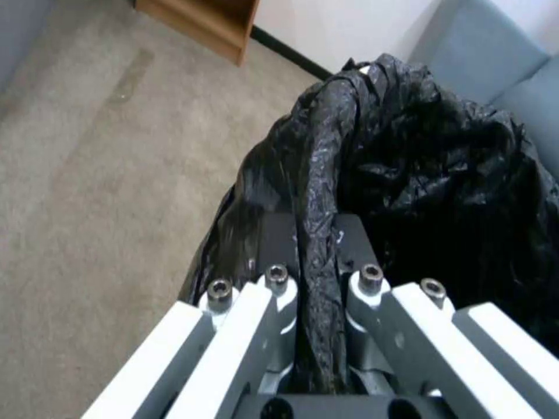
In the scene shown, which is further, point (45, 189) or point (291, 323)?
point (45, 189)

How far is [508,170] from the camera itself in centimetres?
19.0

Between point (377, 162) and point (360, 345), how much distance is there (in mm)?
118

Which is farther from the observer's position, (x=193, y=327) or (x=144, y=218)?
(x=144, y=218)

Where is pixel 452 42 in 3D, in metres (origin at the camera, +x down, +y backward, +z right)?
(-0.571, -1.287, 0.788)

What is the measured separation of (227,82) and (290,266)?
3.296ft

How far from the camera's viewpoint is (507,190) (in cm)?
19.3

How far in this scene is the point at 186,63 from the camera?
3.109 feet

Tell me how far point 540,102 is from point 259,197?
5.280 feet

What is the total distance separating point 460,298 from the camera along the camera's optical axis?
0.729 ft

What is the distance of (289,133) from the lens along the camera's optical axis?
0.135 metres

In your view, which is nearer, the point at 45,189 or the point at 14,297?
the point at 14,297

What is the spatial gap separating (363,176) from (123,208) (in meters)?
0.497

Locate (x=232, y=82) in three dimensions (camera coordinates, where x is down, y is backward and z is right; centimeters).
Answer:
(-34.2, -102.4, -17.3)

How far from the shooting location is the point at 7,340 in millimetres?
353

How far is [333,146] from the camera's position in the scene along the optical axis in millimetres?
117

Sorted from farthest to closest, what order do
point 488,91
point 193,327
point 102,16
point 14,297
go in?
point 488,91
point 102,16
point 14,297
point 193,327

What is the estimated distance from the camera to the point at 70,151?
1.792ft

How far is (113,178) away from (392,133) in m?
0.555

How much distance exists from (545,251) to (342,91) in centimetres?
17.1

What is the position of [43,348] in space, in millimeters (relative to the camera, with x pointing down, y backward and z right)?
(137, -364, -308)

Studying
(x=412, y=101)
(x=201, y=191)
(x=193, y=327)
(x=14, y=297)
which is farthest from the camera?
(x=201, y=191)

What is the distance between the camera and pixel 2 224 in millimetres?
421
